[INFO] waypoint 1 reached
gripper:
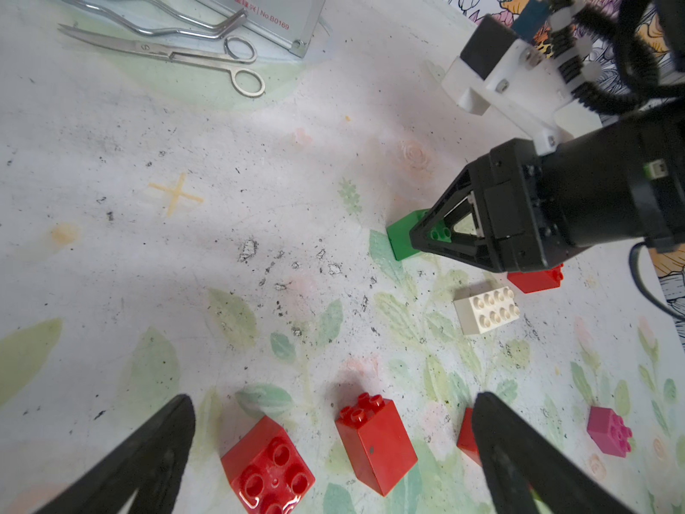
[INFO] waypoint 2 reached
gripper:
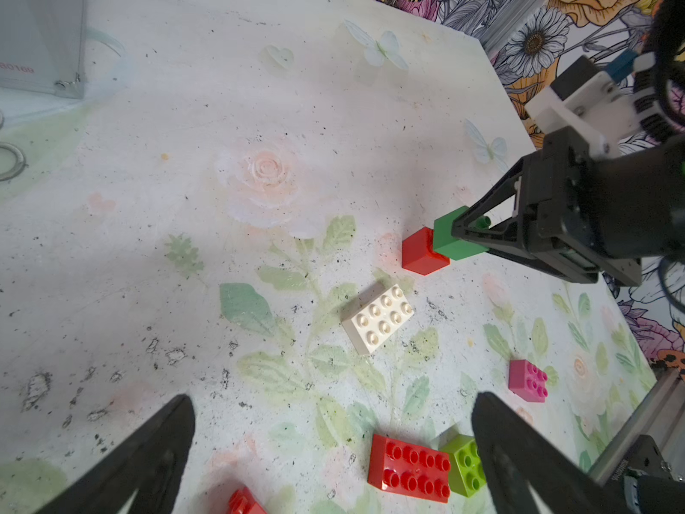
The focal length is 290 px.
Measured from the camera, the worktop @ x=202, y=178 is 247 mm away.
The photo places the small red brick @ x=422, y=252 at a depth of 293 mm.
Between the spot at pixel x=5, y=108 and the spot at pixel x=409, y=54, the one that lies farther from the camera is the spot at pixel x=409, y=54.
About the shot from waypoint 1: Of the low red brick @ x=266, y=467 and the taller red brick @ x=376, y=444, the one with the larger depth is the taller red brick.
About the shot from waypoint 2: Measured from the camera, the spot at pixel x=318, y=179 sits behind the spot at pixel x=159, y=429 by 228 mm.
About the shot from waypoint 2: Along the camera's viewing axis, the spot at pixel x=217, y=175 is 254 mm out.
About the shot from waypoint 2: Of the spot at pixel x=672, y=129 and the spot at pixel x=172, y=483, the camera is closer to the spot at pixel x=172, y=483.
